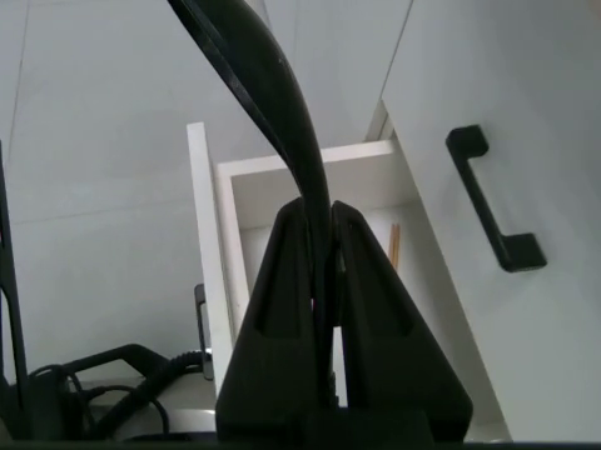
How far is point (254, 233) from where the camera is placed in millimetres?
547

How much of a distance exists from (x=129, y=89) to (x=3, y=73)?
411 mm

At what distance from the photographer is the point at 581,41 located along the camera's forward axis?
18.1 cm

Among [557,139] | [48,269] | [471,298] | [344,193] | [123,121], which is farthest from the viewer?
[123,121]

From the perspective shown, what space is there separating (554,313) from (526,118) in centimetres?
11.0

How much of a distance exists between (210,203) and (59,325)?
707 mm

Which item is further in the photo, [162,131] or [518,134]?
[162,131]

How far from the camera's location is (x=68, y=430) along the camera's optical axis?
0.53 m

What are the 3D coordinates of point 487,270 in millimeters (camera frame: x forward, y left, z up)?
(286, -130, -32)

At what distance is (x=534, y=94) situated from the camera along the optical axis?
0.714ft

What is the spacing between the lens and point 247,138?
1.03 m

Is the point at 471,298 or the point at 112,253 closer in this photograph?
the point at 471,298

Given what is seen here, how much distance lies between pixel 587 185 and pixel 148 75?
117.1 cm

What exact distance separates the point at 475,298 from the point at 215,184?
26.7 cm

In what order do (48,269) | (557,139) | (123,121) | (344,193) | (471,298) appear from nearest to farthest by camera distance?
(557,139) → (471,298) → (344,193) → (48,269) → (123,121)

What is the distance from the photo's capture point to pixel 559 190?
212mm

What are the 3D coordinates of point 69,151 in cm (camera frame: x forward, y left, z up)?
(104.6, 60.8, 19.2)

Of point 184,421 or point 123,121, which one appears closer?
point 184,421

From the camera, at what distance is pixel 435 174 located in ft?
1.11

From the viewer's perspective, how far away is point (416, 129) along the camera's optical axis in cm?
36.1

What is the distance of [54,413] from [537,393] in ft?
1.85

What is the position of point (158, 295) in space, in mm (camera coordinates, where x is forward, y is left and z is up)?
(887, 315, -157)

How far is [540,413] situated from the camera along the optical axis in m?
0.25
